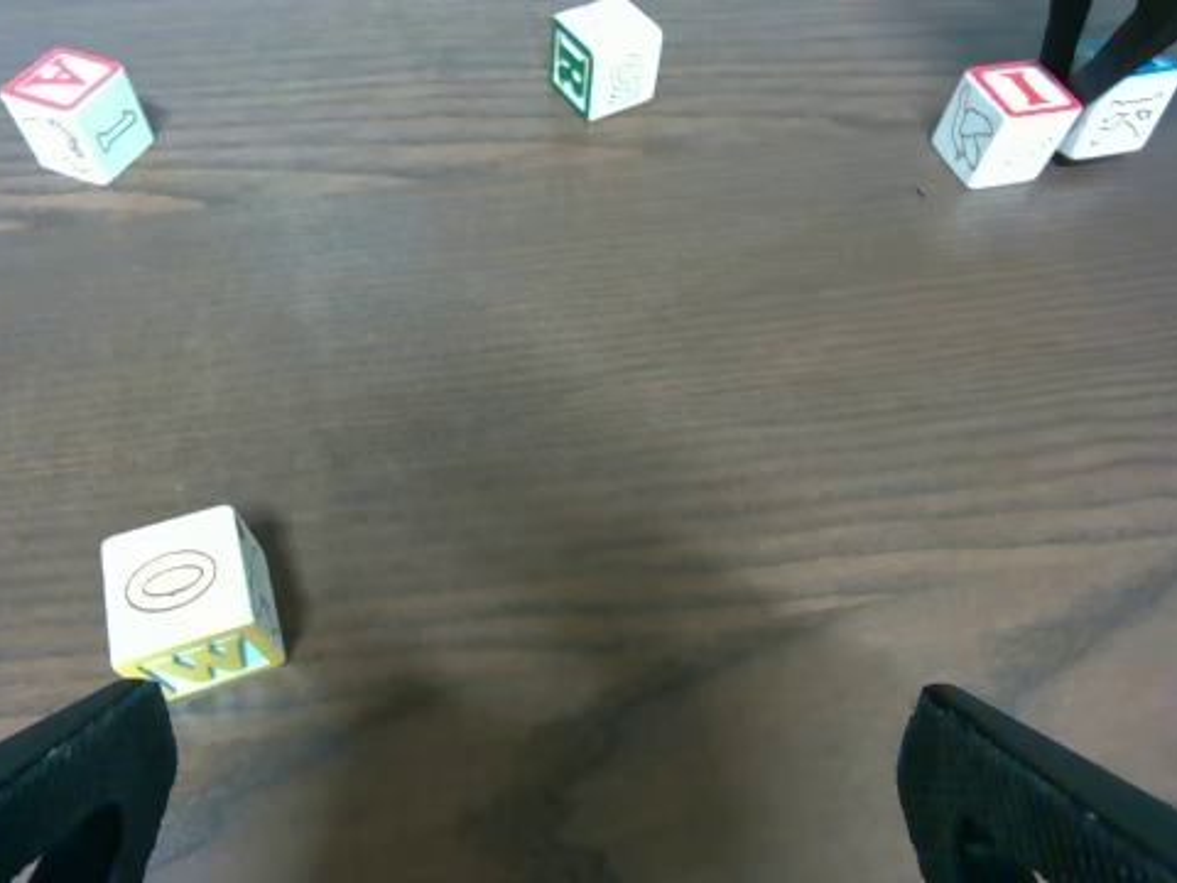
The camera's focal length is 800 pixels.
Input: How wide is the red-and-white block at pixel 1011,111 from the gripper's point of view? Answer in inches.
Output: About 1.6 inches.
